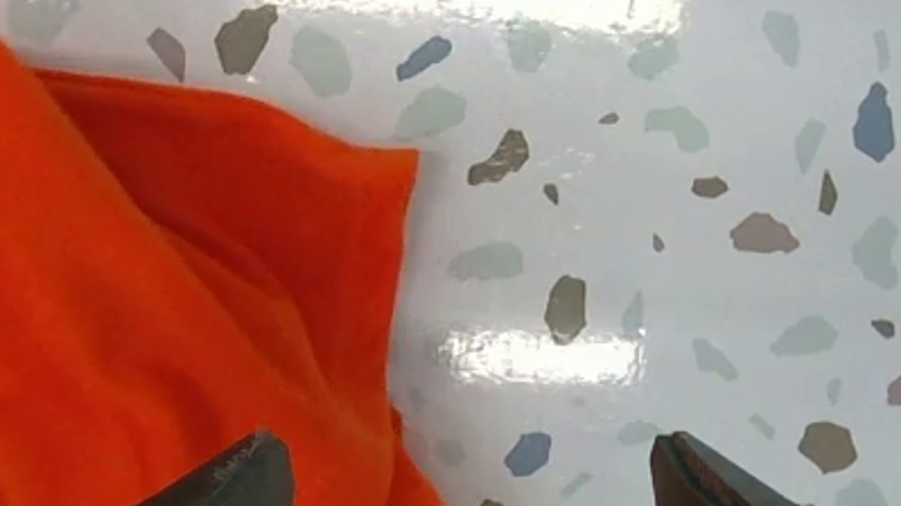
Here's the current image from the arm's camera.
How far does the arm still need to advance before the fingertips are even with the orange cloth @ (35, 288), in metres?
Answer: 0.067 m
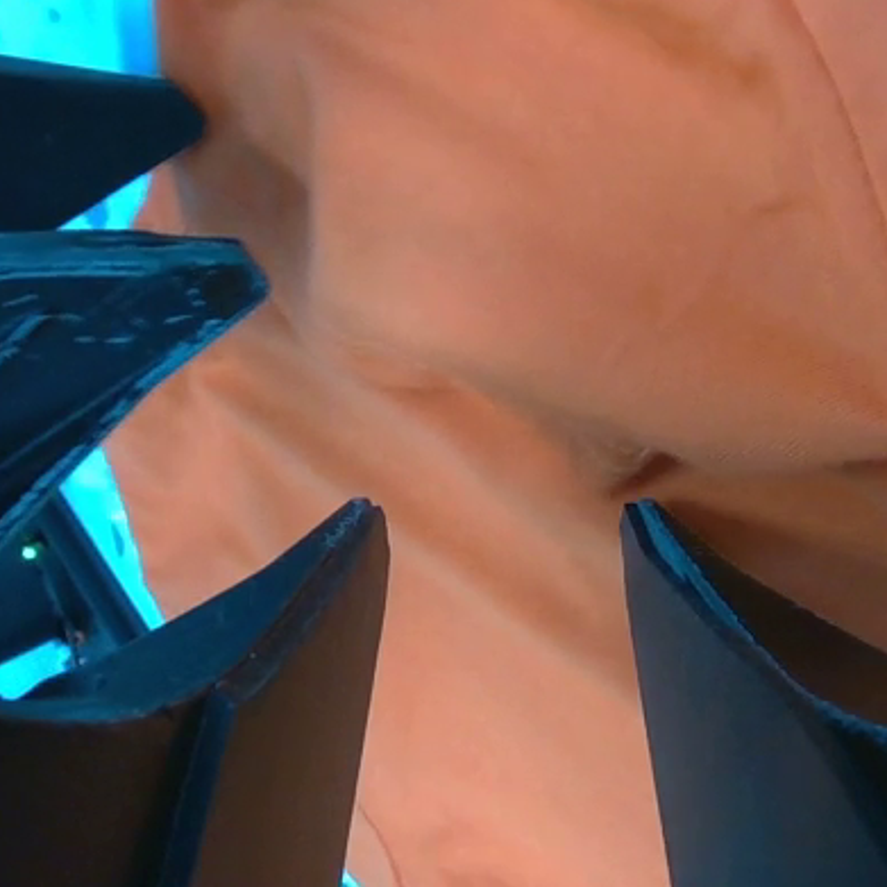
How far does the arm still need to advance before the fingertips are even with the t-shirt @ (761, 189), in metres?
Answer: 0.017 m
